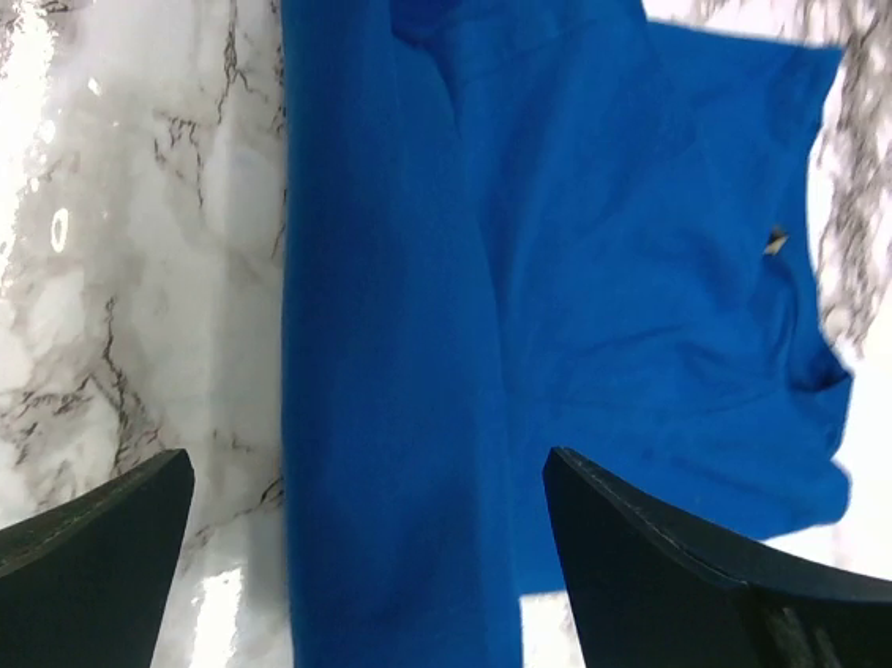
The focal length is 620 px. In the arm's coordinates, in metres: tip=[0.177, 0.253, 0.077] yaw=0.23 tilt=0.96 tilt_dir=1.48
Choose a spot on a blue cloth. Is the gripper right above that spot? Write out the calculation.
Blue cloth: pixel (539, 188)
Where the gripper would land: (335, 456)
Offset right in the image ≈ 0.098 m
Offset up in the image ≈ 0.096 m
Image right, in the arm's axes = (cos(yaw), sin(yaw)) = (cos(0.23), sin(0.23)) = (0.974, 0.228)
Image up, in the arm's axes = (-sin(yaw), cos(yaw)) = (-0.228, 0.974)
Move = offset right × image right + offset up × image up = 0.098 × (0.974, 0.228) + 0.096 × (-0.228, 0.974) = (0.074, 0.116) m
Target = tip + move = (0.177, 0.253) + (0.074, 0.116) = (0.251, 0.369) m
Distance to move = √(0.074² + 0.116²) = 0.138 m
Lined up (within 0.02 m)? 0.138 ≥ 0.02, so no
